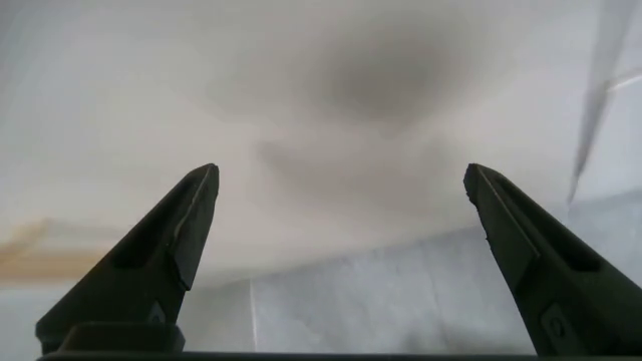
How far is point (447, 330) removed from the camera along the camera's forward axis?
65.6 cm
